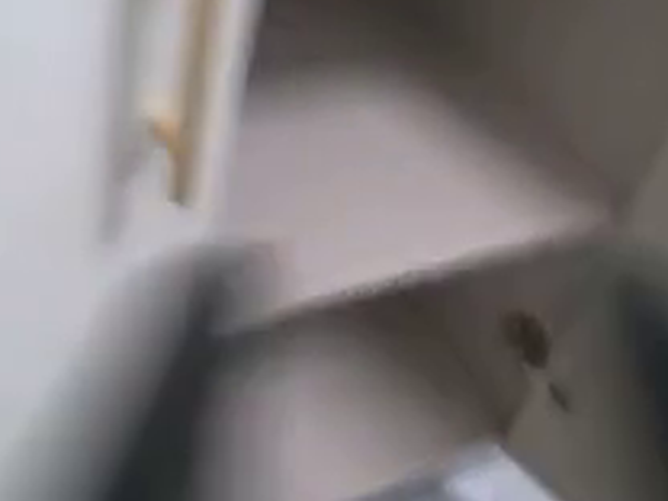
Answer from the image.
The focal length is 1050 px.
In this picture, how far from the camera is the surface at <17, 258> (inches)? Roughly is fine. 19 in
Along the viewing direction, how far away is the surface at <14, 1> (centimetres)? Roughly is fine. 39 cm
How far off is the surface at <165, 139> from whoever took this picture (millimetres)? 479 mm
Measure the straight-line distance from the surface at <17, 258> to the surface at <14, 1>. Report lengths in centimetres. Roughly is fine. 14 cm
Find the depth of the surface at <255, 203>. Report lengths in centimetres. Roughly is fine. 72 cm
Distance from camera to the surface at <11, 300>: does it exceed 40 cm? Yes
